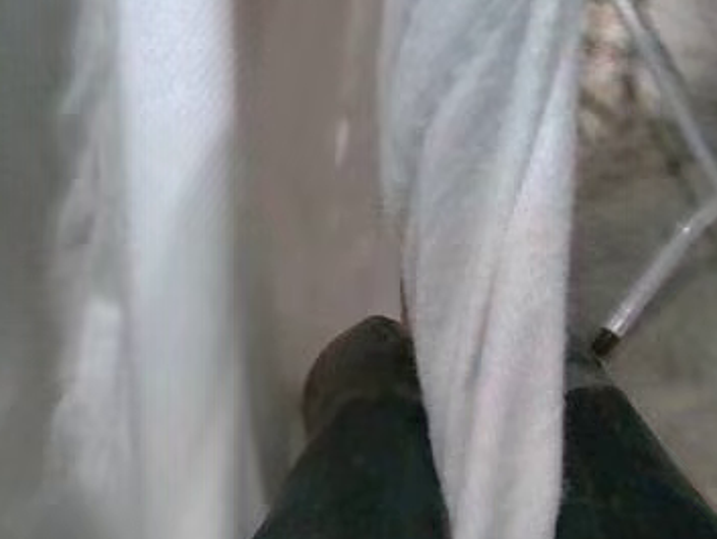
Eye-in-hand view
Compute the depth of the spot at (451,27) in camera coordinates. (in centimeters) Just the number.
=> 6.5
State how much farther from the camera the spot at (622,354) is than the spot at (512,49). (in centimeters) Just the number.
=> 96.7
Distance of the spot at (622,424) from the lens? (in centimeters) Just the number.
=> 6.4
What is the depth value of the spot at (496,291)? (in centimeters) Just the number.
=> 6.1
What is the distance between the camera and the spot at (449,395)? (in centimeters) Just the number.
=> 6.1
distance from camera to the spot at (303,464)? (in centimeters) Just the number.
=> 6.6
